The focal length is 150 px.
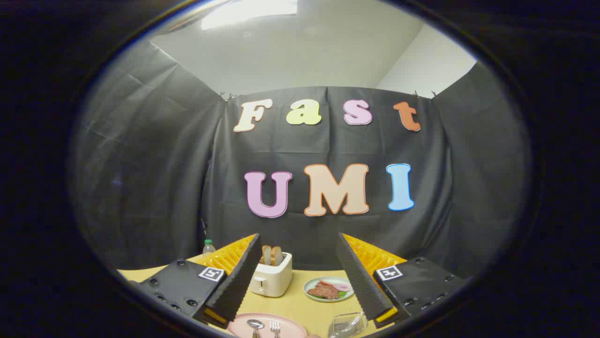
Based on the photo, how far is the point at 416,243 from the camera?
0.629 meters

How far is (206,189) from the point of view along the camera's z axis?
0.910 metres

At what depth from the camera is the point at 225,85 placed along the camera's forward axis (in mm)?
1838

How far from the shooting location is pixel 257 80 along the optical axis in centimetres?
188.3

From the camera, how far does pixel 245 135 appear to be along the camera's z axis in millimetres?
1018

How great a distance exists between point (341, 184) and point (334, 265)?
528mm

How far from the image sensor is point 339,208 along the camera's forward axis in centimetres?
78.4

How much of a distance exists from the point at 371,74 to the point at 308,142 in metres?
2.128

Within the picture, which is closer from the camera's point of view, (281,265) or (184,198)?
(281,265)

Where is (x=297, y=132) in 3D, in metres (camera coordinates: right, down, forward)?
(-0.036, -0.317, 0.954)

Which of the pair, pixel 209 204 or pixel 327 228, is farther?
pixel 209 204

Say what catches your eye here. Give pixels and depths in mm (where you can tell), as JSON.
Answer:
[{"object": "white toaster", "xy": [271, 278], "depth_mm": 379}, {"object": "wire cutlery holder", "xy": [348, 324]}, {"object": "round pink plate", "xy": [286, 324]}]

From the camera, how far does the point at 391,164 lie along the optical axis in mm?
797

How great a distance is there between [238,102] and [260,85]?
1.191m

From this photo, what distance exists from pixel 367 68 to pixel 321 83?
2.759 ft

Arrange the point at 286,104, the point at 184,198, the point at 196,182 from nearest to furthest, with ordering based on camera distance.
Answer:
the point at 184,198
the point at 196,182
the point at 286,104

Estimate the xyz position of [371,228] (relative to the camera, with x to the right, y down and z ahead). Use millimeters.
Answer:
(370, 328, 722)

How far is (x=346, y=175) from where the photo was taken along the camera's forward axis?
32.47 inches
